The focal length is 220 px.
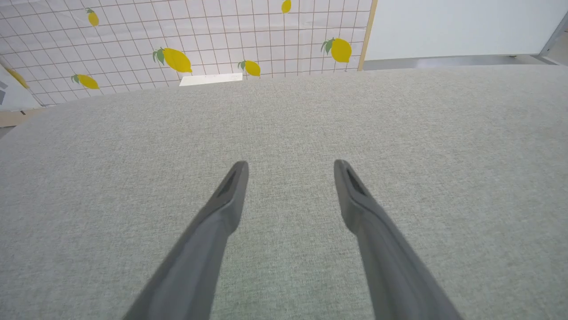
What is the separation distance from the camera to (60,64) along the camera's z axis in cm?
71.5

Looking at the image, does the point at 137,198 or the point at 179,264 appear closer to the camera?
the point at 179,264

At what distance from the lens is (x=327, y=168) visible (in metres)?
0.19

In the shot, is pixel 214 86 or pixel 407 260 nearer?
pixel 407 260

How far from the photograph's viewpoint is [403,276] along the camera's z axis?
59 millimetres

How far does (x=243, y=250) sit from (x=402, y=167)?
5.93 inches

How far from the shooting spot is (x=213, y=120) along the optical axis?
0.25 metres

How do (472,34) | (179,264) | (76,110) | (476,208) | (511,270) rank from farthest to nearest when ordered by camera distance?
(472,34), (76,110), (476,208), (511,270), (179,264)

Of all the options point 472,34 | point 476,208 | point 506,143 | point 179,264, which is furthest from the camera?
point 472,34

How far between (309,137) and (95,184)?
205 mm

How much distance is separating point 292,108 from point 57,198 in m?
0.24

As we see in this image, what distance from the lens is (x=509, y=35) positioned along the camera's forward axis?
1043mm

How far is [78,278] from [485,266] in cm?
27.0

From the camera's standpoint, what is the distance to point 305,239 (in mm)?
150

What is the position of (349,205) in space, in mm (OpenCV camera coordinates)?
(28, 22, 89)

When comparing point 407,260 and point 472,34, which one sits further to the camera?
point 472,34

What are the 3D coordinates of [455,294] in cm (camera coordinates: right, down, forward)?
(10.5, 8.7, 12.5)

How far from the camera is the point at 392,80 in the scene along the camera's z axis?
32.4 centimetres

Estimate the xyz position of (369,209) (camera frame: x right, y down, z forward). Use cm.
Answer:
(3.3, 2.2, 8.2)

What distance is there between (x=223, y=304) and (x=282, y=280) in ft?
0.12

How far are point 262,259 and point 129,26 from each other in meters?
0.85

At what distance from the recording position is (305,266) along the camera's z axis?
0.14 m

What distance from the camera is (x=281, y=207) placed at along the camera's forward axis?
0.548 feet
